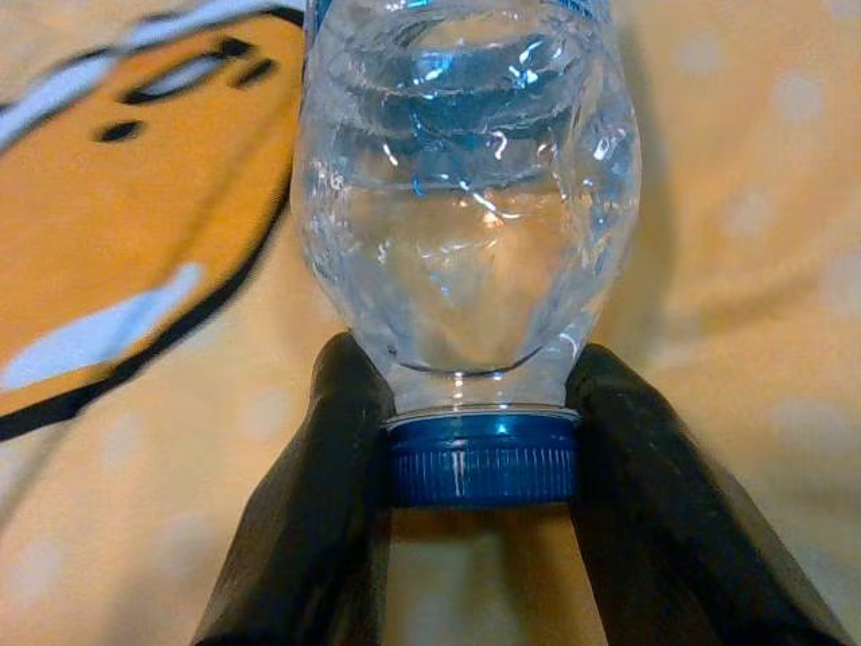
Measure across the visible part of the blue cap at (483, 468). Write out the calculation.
Real size ≈ 1.3 cm
Endpoints: (481, 412), (486, 507)
Size in pixels = sqrt((486 - 481)^2 + (507 - 412)^2) = 95 px
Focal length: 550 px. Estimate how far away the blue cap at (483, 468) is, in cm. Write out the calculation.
Depth = focal length * real size / size in pixels = 550 * 1.3 / 95 = 7.5 cm
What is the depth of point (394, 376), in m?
0.09
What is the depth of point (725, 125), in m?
0.11
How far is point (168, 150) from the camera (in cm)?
13.9
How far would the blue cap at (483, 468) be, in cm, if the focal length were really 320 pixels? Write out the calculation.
Depth = focal length * real size / size in pixels = 320 * 1.3 / 95 = 4.4 cm
